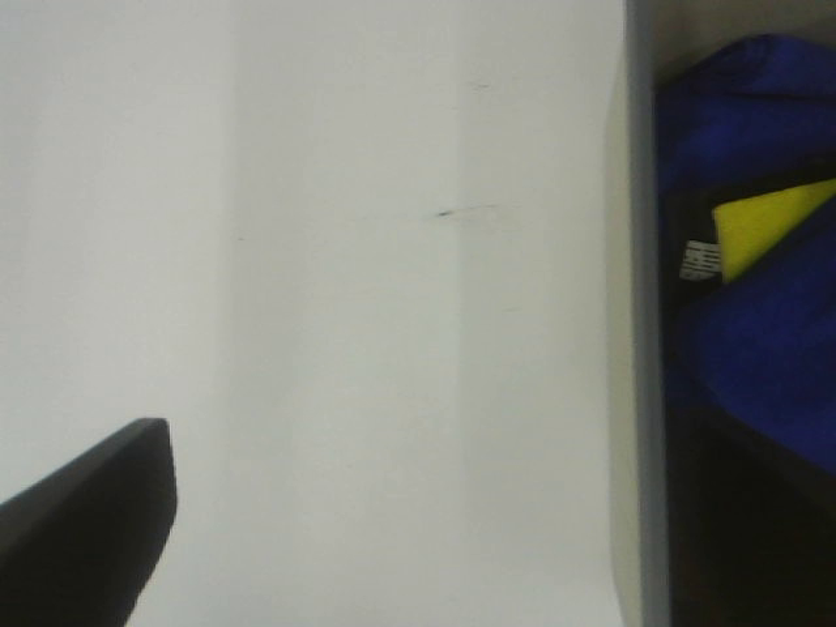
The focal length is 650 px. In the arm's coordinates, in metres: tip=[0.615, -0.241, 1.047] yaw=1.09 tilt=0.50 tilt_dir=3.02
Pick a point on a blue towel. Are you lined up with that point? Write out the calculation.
Blue towel: pixel (759, 340)
Spot straight below the gripper: (495, 386)
Error right in the picture ≈ 0.131 m
Error up in the picture ≈ 0.029 m
Picture right, in the arm's axes = (cos(yaw), sin(yaw)) = (cos(1.09), sin(1.09)) = (0.462, 0.887)
Picture up, in the arm's axes = (-sin(yaw), cos(yaw)) = (-0.887, 0.462)
Move = error right * picture right + error up * picture up = 0.131 * (0.462, 0.887) + 0.029 * (-0.887, 0.462) = (0.035, 0.130) m
New position = tip + move = (0.615, -0.241) + (0.035, 0.130) = (0.650, -0.111) m
Length of the move = sqrt(0.035^2 + 0.130^2) = 0.135 m
Lined up (within 0.02 m)? 0.135 >= 0.02, so no
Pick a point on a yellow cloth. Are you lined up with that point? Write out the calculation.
Yellow cloth: pixel (755, 222)
Spot straight below the gripper: (495, 386)
Error right in the picture ≈ 0.134 m
Error up in the picture ≈ 0.088 m
Picture right, in the arm's axes = (cos(yaw), sin(yaw)) = (cos(1.09), sin(1.09)) = (0.462, 0.887)
Picture up, in the arm's axes = (-sin(yaw), cos(yaw)) = (-0.887, 0.462)
Move = error right * picture right + error up * picture up = 0.134 * (0.462, 0.887) + 0.088 * (-0.887, 0.462) = (-0.016, 0.160) m
New position = tip + move = (0.615, -0.241) + (-0.016, 0.160) = (0.599, -0.081) m
Length of the move = sqrt((-0.016)^2 + 0.160^2) = 0.161 m
Lined up (within 0.02 m)? 0.161 >= 0.02, so no
